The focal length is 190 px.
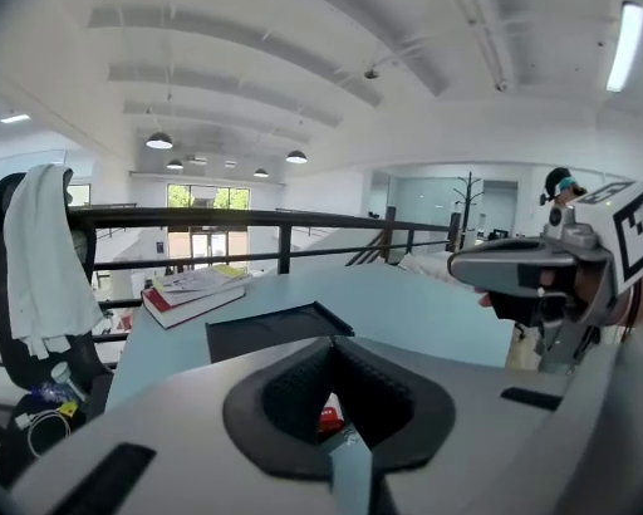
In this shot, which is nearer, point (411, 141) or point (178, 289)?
point (178, 289)

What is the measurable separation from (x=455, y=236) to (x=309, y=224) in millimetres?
2895

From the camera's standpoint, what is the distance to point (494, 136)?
224.3 centimetres

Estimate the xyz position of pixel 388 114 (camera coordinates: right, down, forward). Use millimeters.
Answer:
(1611, -3506, 3781)

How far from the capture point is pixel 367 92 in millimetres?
3365

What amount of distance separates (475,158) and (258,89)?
495.2cm

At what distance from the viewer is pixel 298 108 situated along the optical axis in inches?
165.01

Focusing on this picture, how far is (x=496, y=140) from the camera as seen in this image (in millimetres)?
2231

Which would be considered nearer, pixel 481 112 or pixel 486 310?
pixel 486 310

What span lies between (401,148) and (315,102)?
8.245 ft

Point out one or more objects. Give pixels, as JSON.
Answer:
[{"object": "bottle", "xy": [328, 415]}]

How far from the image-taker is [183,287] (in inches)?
19.34

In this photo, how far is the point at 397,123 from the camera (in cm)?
368.2

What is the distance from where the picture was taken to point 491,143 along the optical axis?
232.2 centimetres

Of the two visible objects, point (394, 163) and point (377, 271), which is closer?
point (377, 271)

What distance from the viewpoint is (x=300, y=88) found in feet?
11.319

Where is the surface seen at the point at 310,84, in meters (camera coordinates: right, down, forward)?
(-0.293, -3.821, 3.289)

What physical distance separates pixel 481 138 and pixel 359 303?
4.058 meters
